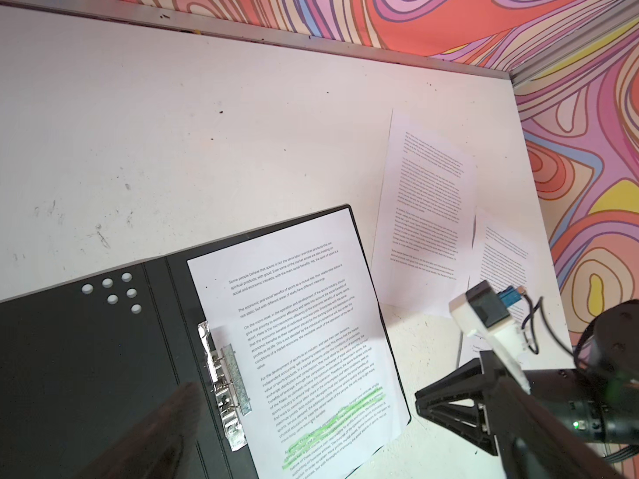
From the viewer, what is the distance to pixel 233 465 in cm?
31.7

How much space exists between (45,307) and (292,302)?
0.22 metres

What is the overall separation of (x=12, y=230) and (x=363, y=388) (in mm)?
393

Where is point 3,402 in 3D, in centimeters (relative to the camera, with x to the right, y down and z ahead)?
(-24.9, 12.0, 25.5)

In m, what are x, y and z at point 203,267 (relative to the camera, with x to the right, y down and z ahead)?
(-0.123, 0.028, 0.327)

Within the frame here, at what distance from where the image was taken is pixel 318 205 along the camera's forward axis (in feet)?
1.30

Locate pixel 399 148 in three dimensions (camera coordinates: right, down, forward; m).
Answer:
(0.133, -0.141, 0.472)

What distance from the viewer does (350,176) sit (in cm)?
42.4

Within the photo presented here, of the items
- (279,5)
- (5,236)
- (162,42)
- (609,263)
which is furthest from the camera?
(609,263)

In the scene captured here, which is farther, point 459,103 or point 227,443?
point 459,103

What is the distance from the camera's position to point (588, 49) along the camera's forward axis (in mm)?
566

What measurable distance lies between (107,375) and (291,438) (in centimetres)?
19.7

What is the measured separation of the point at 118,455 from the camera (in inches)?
2.72

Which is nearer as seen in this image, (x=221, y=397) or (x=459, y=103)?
(x=221, y=397)

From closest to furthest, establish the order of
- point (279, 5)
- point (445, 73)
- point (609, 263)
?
point (279, 5)
point (445, 73)
point (609, 263)

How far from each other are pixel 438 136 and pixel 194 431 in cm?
54.6

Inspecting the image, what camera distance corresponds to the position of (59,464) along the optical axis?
26.4 cm

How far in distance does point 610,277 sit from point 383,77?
63.2cm

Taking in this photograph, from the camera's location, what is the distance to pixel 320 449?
14.06 inches

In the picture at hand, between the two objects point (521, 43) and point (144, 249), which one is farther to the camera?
point (521, 43)

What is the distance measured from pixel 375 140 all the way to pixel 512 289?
0.28 m

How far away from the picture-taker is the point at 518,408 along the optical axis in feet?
0.26

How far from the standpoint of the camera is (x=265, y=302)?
0.35m
